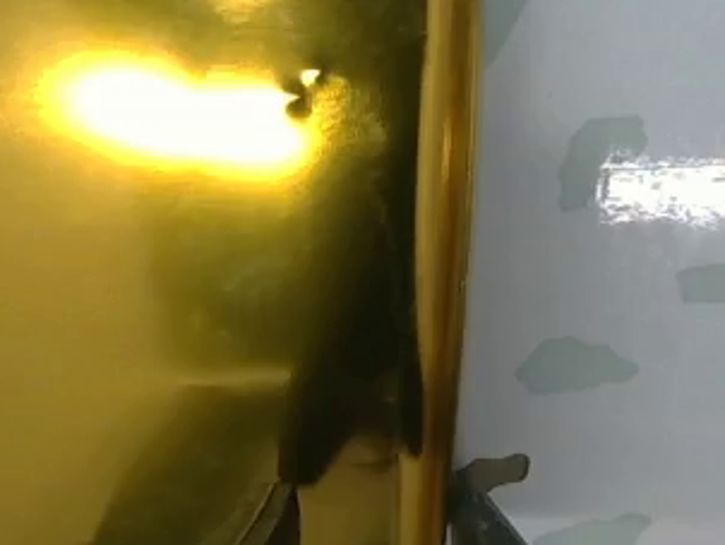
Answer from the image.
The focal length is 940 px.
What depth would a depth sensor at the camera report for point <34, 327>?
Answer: 14.1 cm from the camera.
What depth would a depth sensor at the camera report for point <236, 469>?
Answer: 14.8 cm from the camera.
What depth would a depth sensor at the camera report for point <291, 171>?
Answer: 12.6 cm from the camera.
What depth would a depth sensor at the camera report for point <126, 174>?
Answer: 12.9 cm from the camera.
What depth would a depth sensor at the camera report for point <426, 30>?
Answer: 11.7 cm from the camera.
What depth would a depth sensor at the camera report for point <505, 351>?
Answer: 13.7 cm from the camera.
